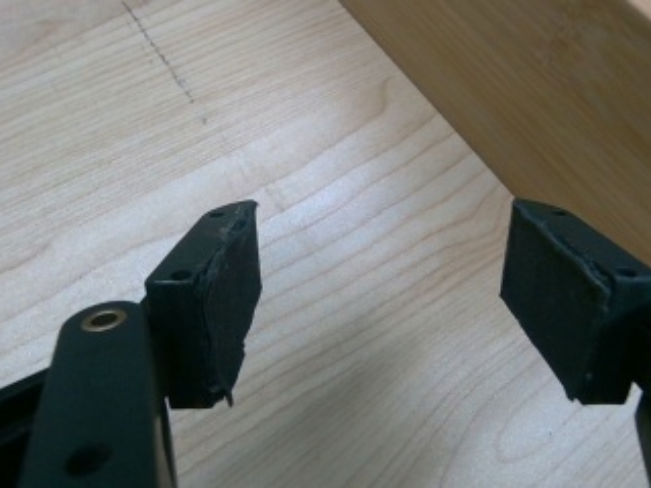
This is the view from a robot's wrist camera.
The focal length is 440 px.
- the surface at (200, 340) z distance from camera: 3in
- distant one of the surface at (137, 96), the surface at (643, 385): The surface at (137, 96)
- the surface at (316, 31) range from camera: 7in
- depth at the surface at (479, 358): 5in
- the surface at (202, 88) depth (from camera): 7in
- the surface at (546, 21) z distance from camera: 4in
